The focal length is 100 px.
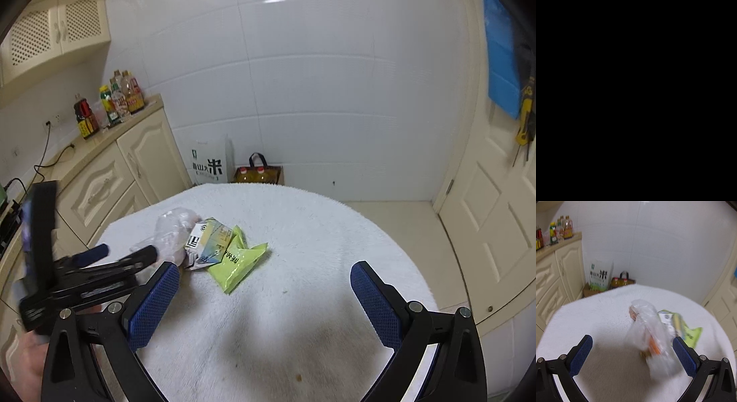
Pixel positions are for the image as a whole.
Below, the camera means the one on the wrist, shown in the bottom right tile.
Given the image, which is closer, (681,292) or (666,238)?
(666,238)

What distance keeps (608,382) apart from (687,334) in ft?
0.733

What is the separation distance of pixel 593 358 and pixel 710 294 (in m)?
1.243

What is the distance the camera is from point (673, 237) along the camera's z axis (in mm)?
641

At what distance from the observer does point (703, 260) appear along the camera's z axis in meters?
0.688

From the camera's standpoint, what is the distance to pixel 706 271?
749 millimetres

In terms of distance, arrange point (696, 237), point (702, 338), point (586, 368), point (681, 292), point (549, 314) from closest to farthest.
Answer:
point (586, 368) → point (702, 338) → point (549, 314) → point (696, 237) → point (681, 292)

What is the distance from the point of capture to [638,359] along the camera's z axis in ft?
0.542

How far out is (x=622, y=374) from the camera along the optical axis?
0.450 feet

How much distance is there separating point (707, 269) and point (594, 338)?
106.7 centimetres

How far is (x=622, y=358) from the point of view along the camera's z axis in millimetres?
160

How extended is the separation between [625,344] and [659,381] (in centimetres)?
10.9

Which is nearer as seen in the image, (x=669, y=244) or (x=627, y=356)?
(x=627, y=356)

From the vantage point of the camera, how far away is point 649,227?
0.627m

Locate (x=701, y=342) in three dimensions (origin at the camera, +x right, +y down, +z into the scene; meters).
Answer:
(0.190, 0.116, 0.209)

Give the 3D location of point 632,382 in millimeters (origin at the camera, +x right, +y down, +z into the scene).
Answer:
(-5, 149, 129)

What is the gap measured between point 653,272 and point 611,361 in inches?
35.01

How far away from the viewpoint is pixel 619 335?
194 millimetres

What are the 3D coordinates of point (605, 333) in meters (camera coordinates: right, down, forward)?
(-0.067, 0.070, 0.191)

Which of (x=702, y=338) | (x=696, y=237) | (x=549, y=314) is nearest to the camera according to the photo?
(x=702, y=338)

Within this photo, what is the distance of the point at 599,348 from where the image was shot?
16.5 cm

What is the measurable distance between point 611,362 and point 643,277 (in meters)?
0.908

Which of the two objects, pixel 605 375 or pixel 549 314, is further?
pixel 549 314
